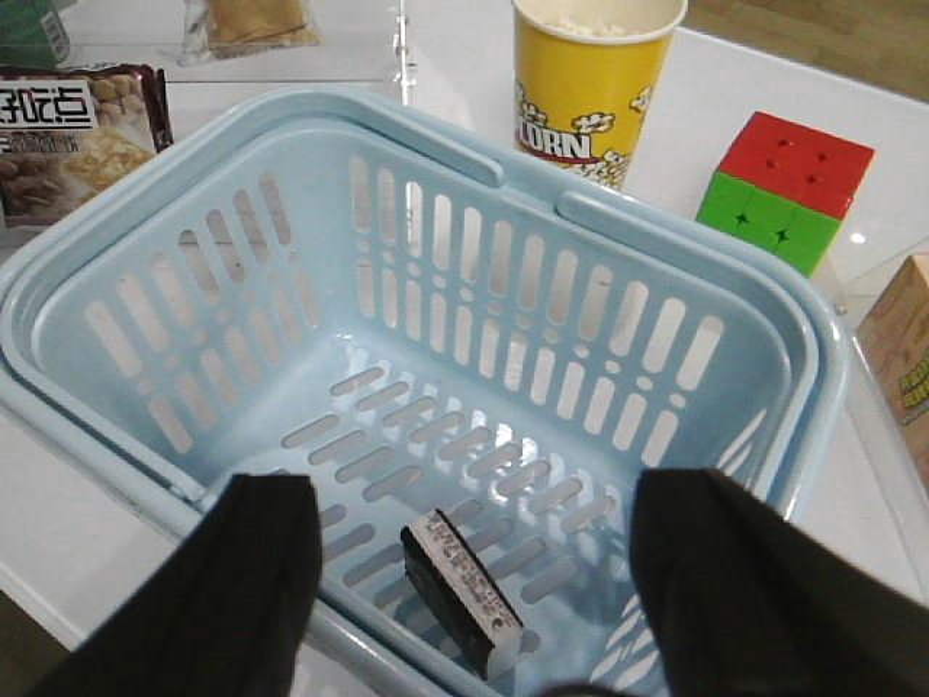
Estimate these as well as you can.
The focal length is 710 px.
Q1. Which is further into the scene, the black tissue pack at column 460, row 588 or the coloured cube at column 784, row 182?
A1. the coloured cube

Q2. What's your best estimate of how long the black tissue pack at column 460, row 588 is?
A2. roughly 8.5 centimetres

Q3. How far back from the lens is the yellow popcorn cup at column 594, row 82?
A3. roughly 46.1 centimetres

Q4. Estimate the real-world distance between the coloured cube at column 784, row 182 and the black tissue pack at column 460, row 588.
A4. roughly 34.3 centimetres

